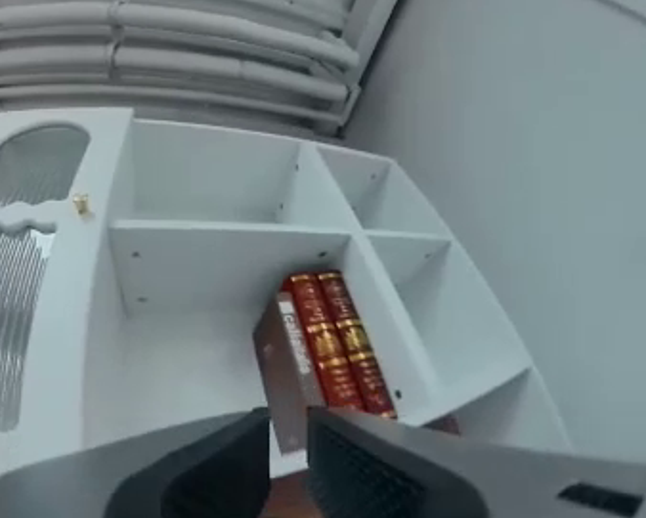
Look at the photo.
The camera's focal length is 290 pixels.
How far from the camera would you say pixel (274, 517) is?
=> about 42 cm
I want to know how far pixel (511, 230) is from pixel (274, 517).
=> about 99 cm
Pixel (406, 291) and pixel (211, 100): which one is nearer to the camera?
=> pixel (406, 291)
